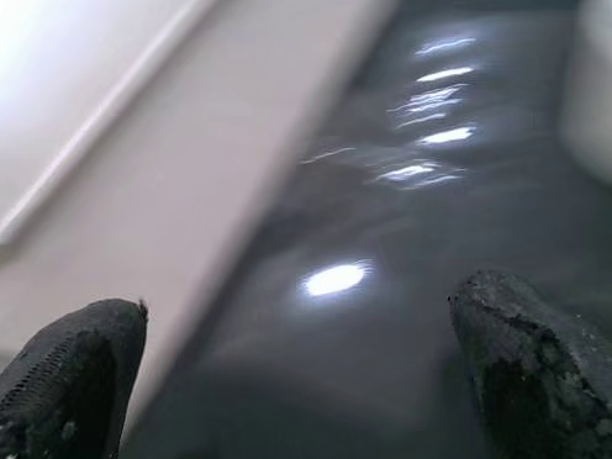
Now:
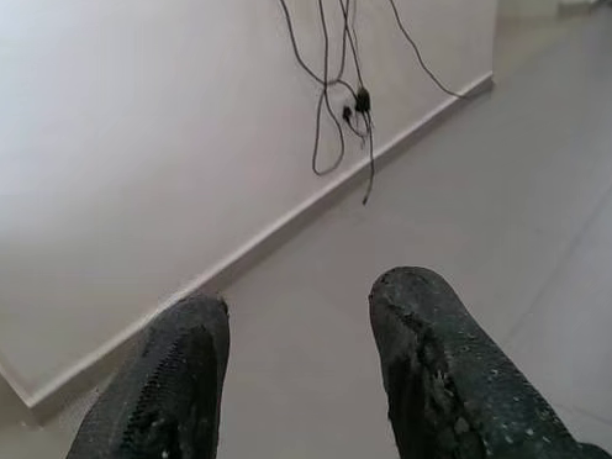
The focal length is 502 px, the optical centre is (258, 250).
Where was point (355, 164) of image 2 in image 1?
out of view
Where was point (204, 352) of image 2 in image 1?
on the gripper
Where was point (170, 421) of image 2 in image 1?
on the gripper
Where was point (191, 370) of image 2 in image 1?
on the gripper
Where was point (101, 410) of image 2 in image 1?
on the gripper
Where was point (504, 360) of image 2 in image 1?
on the gripper
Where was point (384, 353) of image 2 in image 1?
on the gripper
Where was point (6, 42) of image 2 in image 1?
out of view
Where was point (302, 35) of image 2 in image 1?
out of view
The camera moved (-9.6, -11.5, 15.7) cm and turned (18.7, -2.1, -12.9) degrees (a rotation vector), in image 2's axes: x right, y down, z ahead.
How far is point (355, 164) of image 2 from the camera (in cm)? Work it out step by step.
Same point in image 1: out of view, so can't triangulate
Estimated depth ≈ 158.2 cm
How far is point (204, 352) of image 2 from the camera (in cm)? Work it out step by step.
Same point in image 1: it moves with the camera, so can't triangulate
Estimated depth ≈ 7.8 cm
